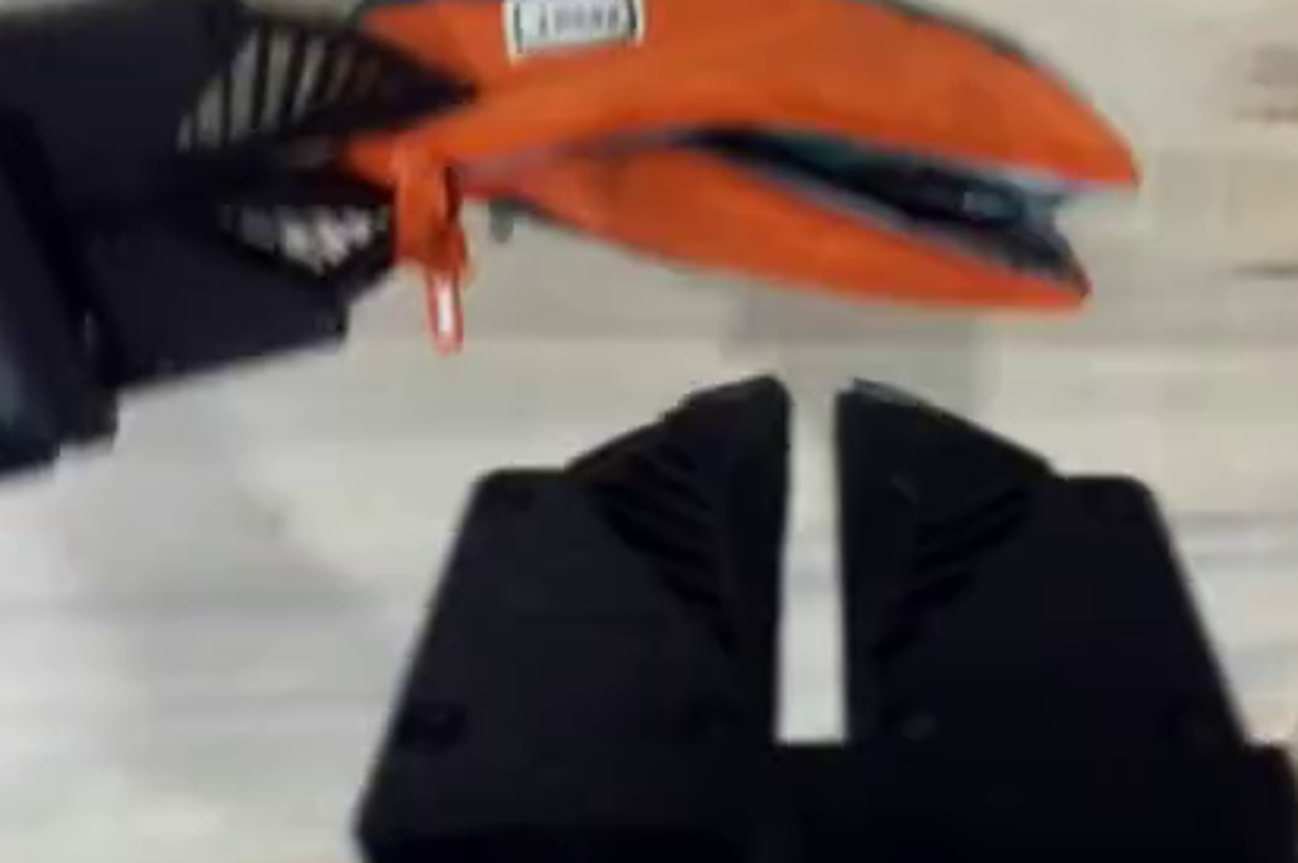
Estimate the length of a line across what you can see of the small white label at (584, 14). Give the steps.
Physical span ≈ 3.8 cm
Endpoints: (504, 25), (645, 6)
Apparent span = √((645 - 504)² + (25 - 6)²) = 142 px
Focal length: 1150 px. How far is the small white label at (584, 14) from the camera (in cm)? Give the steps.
Distance from the camera = focal length · physical span / apparent span = 1150 · 3.8 / 142 = 30.8 cm
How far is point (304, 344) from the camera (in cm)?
27.3
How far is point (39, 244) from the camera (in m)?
0.233
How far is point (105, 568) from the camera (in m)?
0.394
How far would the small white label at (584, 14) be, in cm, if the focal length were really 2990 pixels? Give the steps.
Distance from the camera = focal length · physical span / apparent span = 2990 · 3.8 / 142 = 80.0 cm
